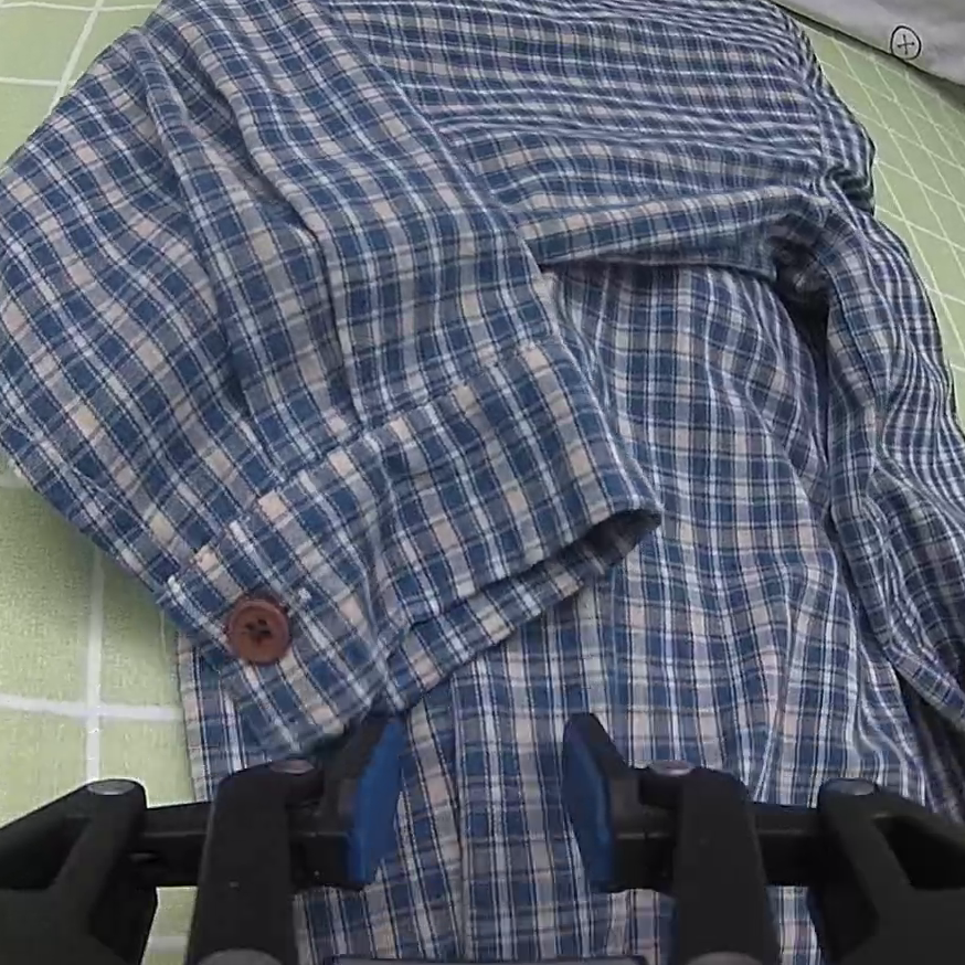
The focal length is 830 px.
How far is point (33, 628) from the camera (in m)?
0.152
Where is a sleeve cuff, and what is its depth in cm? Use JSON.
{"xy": [374, 586], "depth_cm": 16.6}
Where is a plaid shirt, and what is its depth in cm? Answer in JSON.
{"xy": [485, 200], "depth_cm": 17.9}
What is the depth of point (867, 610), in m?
0.206
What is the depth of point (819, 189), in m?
0.263
